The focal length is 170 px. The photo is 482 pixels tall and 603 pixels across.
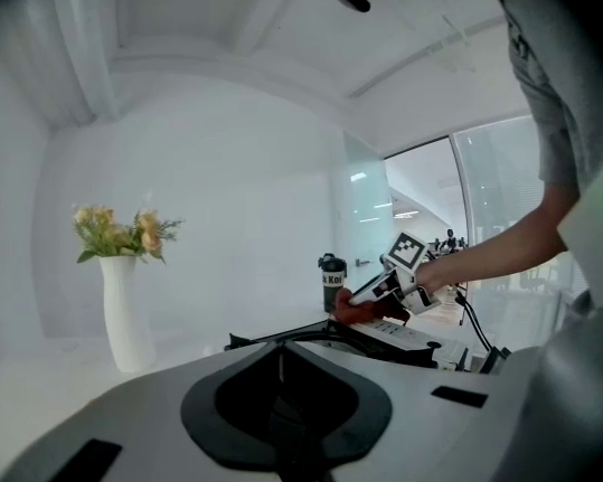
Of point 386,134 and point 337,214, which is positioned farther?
point 386,134

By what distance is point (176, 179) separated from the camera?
81.0cm

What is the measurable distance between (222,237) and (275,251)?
1.214 feet

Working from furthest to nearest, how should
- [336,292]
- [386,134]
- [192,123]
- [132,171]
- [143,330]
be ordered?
1. [386,134]
2. [192,123]
3. [132,171]
4. [336,292]
5. [143,330]

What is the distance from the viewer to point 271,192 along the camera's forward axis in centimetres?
115.9

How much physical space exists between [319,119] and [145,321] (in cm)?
196.8

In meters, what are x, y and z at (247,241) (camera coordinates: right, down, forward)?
(-0.338, -0.003, 1.033)

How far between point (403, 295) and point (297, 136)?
4.758ft

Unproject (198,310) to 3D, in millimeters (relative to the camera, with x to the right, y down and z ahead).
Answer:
(-579, 390, 800)

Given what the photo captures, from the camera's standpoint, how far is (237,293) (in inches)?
37.48

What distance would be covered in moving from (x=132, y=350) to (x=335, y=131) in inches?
82.44

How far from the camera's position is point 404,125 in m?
1.71

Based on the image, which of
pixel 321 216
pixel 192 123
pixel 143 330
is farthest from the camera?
pixel 321 216

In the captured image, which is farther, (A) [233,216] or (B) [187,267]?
(A) [233,216]

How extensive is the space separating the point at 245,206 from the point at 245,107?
82.0 cm

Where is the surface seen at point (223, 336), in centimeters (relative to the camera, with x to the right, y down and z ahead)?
(-22.4, 27.6, 41.1)

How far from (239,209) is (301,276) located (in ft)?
2.13

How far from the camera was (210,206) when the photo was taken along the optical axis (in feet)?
3.01

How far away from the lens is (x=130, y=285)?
22.3 cm

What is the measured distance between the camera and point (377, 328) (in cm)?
27.3

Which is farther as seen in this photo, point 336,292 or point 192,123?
point 192,123

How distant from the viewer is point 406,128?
1.71 m

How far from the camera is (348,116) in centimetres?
186.4
